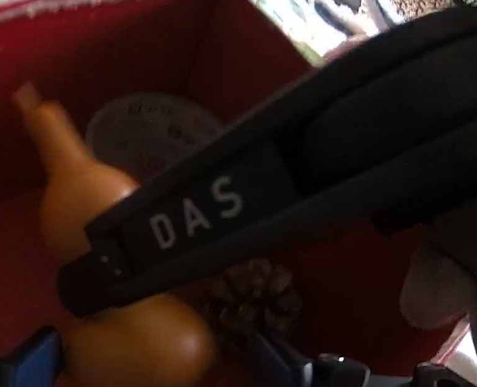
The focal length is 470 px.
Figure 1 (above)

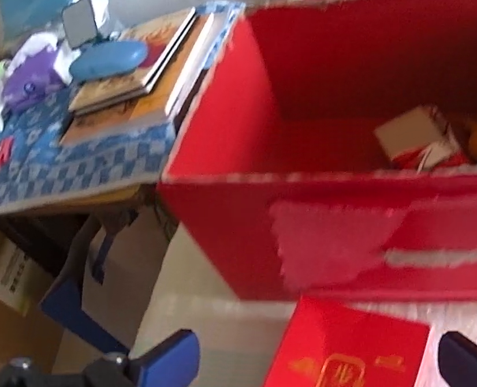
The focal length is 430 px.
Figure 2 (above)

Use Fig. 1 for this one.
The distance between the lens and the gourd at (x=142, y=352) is 0.117 m.
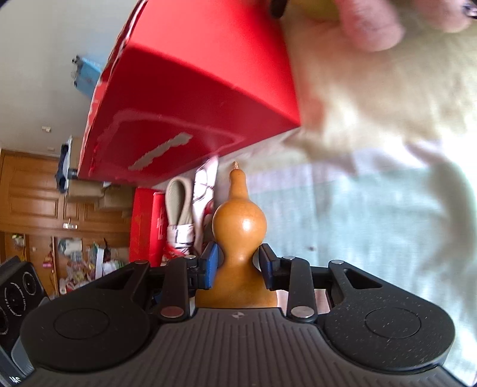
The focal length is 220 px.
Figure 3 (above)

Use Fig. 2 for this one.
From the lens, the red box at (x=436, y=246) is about 0.197 m away.
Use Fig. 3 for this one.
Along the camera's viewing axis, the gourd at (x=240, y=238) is 0.123 m out.
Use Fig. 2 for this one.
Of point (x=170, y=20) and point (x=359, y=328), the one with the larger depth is point (x=170, y=20).
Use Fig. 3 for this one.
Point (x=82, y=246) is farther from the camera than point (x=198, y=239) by 1.797 m.
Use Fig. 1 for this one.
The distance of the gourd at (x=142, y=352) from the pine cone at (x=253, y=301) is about 0.109 m.
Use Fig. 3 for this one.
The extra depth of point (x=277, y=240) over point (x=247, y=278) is 0.055 m.
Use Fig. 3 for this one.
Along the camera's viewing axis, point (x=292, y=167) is 0.168 m out.
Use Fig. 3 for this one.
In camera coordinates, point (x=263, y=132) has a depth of 0.181 m.
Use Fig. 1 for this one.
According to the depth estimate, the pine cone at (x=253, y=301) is 0.221 m from the camera.
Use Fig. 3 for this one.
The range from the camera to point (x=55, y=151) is 1.551 m.
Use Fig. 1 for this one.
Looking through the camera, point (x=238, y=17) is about 0.213 m away.
